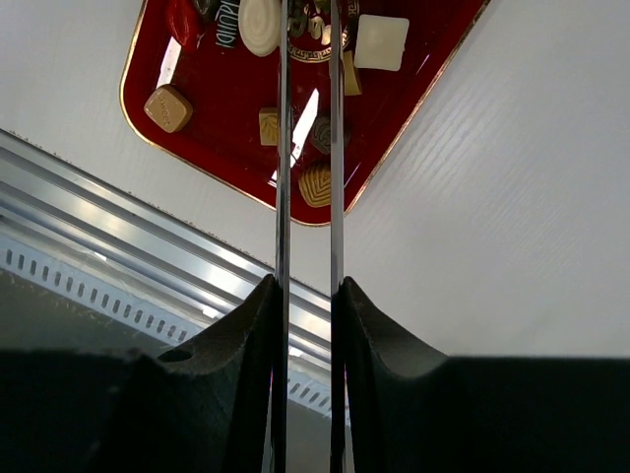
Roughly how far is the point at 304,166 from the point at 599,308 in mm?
263

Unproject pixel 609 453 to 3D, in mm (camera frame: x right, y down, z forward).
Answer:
(22, 16, 29)

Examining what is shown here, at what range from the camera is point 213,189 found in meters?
0.29

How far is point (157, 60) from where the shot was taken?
9.63 inches

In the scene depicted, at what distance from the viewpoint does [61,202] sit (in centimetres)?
30.6

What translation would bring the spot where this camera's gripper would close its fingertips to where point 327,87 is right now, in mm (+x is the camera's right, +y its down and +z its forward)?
(10, -113, 96)

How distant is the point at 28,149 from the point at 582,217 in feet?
1.35

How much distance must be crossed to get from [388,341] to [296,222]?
19.6 centimetres

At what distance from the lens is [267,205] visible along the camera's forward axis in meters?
0.27

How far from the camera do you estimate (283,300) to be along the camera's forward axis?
122mm

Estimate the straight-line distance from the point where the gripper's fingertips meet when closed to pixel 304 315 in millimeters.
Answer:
196

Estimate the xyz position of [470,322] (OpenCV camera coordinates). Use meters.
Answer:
(0.130, 0.073, 0.326)

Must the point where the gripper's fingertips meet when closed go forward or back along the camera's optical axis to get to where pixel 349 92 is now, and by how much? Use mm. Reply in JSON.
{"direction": "forward", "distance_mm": 83}

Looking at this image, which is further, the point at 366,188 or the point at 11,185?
the point at 11,185

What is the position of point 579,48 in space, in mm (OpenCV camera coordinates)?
(154, -110, 224)

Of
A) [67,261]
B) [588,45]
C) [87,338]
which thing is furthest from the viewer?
[87,338]

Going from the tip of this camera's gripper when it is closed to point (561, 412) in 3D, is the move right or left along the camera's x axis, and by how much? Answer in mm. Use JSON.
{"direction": "right", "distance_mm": 22}

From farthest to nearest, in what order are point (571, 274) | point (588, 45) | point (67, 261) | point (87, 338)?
point (87, 338)
point (67, 261)
point (571, 274)
point (588, 45)

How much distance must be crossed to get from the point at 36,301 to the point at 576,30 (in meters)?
0.47

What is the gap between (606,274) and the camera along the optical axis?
292 mm

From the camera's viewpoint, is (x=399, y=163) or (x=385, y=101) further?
(x=399, y=163)

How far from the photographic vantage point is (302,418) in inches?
15.89

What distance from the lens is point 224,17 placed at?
225 millimetres

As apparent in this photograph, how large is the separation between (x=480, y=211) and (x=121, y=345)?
34.7 cm

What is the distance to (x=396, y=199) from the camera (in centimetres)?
28.0

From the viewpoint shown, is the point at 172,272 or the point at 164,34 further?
the point at 172,272

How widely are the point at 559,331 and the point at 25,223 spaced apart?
45.7 cm
